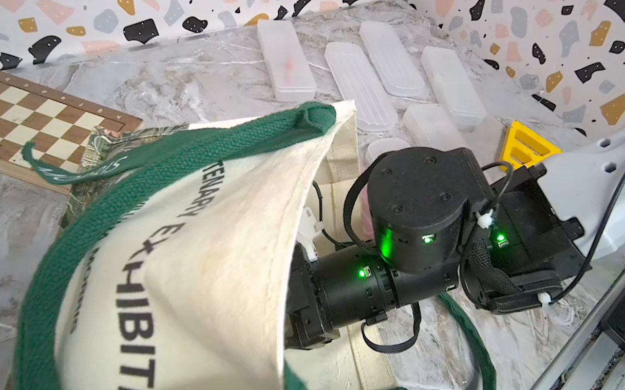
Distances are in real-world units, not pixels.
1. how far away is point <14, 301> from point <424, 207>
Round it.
It comes to 15 inches.
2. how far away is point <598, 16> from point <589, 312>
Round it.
It comes to 21 inches.
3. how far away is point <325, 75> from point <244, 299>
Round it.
It comes to 24 inches.
